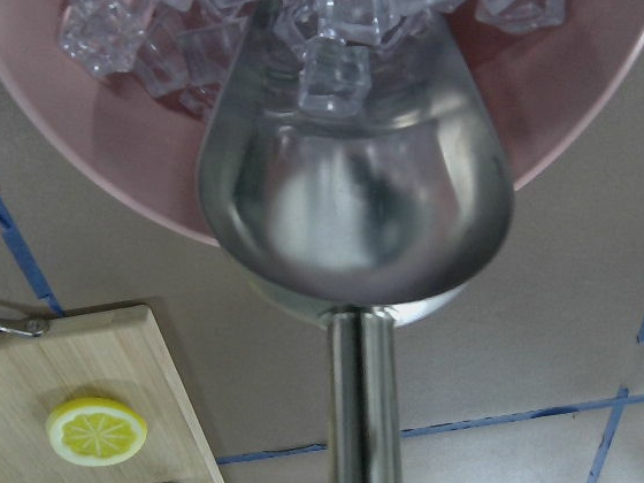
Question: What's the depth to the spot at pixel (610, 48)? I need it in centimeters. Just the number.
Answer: 17.2

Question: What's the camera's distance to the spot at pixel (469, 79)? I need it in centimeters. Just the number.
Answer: 18.0

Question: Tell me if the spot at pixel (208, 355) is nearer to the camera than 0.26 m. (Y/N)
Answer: N.

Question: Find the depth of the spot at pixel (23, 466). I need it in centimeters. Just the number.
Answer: 38.8

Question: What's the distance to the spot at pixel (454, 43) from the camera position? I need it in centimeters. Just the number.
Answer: 18.7

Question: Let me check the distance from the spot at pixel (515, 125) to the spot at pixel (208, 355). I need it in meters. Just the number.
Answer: 0.255

